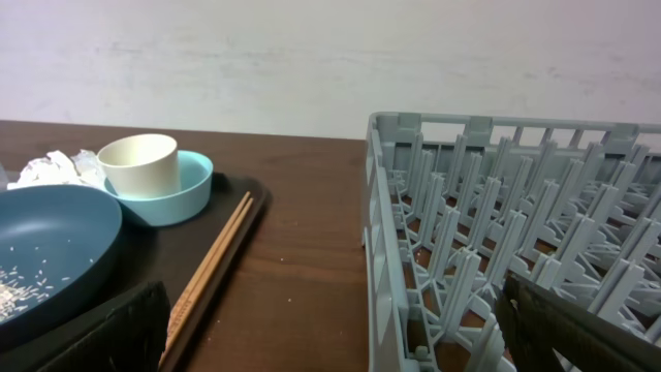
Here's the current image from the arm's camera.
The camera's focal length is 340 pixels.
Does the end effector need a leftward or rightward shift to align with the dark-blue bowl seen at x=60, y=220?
left
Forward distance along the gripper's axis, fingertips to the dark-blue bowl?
23.8 cm
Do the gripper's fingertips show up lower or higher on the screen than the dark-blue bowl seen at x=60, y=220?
lower
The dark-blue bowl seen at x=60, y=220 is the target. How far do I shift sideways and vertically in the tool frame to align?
left: 29.2 cm, down: 11.4 cm
